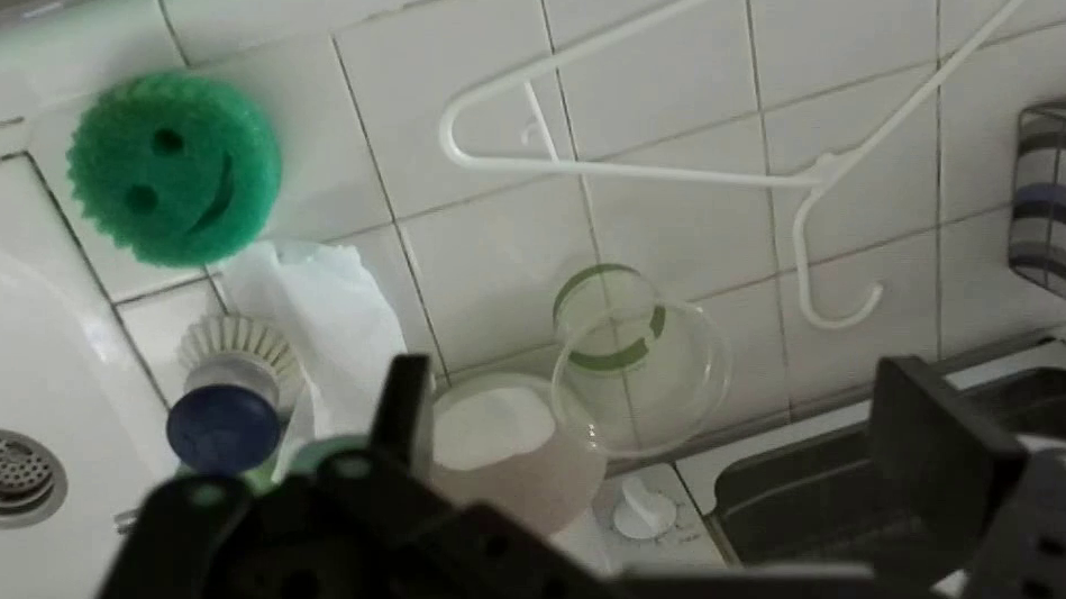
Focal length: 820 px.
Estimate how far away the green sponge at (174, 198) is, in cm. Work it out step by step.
Physical span ≈ 10.1 cm
Edge pixels: (174, 70), (174, 268)
Span in pixels = 268 - 70 = 198 px
Depth = focal length × physical span / span in pixels = 820 × 10.1 / 198 = 41.8 cm
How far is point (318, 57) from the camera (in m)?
0.435
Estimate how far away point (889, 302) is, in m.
0.561
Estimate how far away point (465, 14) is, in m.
0.436
